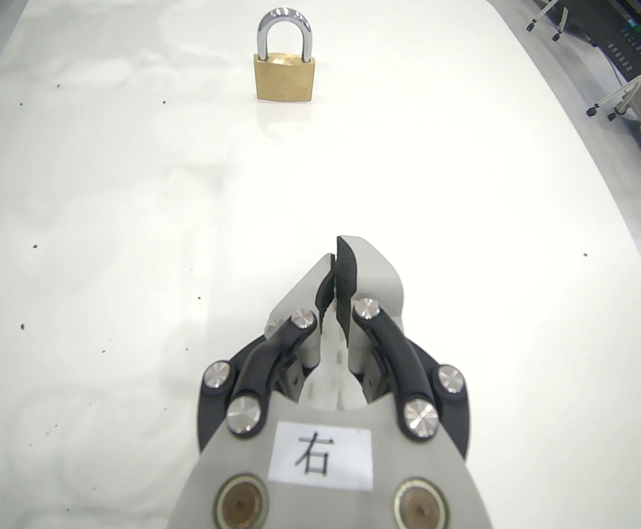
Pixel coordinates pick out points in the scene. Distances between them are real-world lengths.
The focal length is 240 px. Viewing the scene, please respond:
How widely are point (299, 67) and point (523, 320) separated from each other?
254 millimetres

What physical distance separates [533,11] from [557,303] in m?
3.910

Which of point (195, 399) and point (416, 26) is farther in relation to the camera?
point (416, 26)

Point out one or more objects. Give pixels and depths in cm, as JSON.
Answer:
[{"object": "white desk", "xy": [451, 151], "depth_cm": 21.0}]

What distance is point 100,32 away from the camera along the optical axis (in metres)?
0.204

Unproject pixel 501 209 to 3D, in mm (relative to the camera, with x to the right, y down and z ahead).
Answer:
(153, -34, 198)

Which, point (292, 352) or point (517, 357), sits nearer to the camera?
point (292, 352)

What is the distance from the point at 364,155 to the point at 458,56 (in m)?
0.204

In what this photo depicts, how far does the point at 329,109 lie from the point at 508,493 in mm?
301

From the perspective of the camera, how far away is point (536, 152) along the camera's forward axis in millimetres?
233

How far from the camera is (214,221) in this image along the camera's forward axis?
159 millimetres

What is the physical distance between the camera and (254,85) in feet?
0.663

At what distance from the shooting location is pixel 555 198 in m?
0.216

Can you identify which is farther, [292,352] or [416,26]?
[416,26]

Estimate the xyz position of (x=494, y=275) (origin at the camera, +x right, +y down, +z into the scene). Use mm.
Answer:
(130, 19, 176)

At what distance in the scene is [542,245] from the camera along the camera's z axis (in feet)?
0.637

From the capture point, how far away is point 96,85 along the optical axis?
0.183m

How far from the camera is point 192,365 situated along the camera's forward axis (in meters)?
0.130
